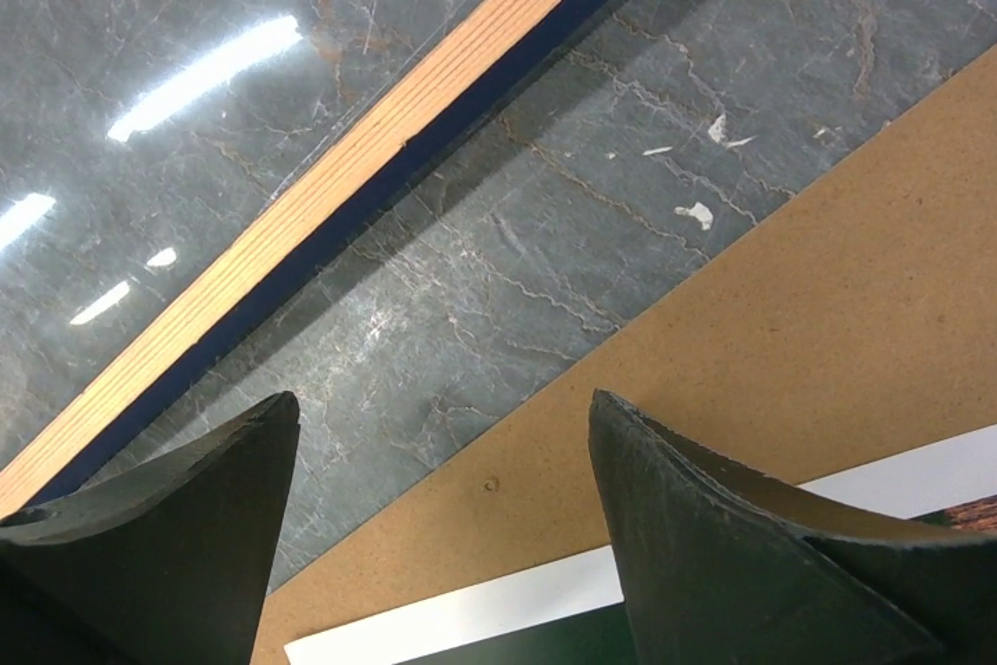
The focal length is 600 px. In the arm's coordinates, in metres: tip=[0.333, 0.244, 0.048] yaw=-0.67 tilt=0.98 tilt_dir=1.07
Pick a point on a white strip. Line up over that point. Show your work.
White strip: pixel (981, 464)
Spot straight below the gripper: (473, 399)
Gap right in the picture ~ 0.131 m
Gap up in the picture ~ -0.015 m
Picture right, in the arm's axes = (cos(yaw), sin(yaw)) = (cos(-0.67), sin(-0.67)) = (0.784, -0.621)
Picture up, in the arm's axes = (-sin(yaw), cos(yaw)) = (0.621, 0.784)
Move = gap right * picture right + gap up * picture up = 0.131 * (0.784, -0.621) + (-0.015) * (0.621, 0.784) = (0.093, -0.093) m
Target = tip + move = (0.333, 0.244) + (0.093, -0.093) = (0.426, 0.151) m
Distance to move = sqrt(0.093**2 + (-0.093)**2) = 0.132 m
Lined up to begin with (within 0.02 m)? 0.132 >= 0.02, so no
